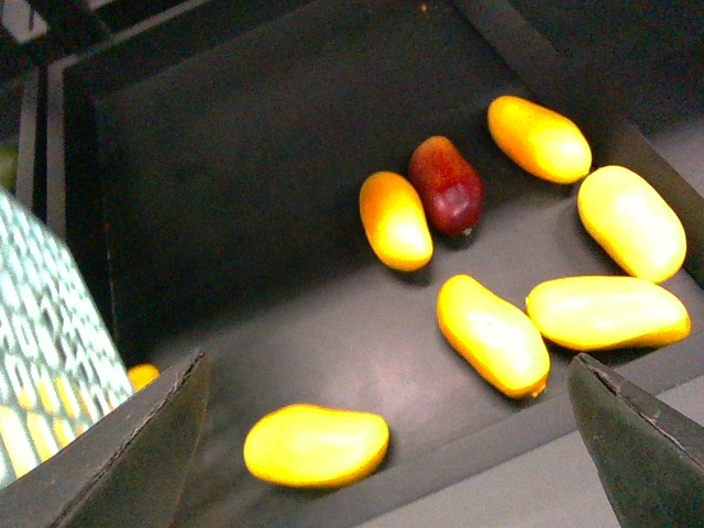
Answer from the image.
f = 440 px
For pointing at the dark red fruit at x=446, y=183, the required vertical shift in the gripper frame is down.
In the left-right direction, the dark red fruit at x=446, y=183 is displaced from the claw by 0.083 metres to the right.
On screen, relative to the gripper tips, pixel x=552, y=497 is lower.
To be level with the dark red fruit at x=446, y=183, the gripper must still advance 0.340 metres.
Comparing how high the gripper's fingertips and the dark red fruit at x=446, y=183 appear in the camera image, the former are lower.
